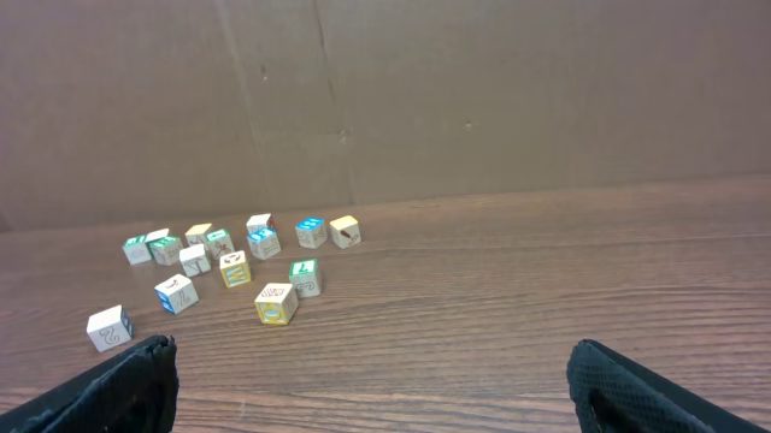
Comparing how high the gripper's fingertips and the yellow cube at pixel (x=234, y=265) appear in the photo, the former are lower.
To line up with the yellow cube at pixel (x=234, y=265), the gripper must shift left.
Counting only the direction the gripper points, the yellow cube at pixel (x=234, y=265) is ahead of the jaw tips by 33.0 cm.
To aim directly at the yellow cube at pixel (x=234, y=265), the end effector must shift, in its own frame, down.
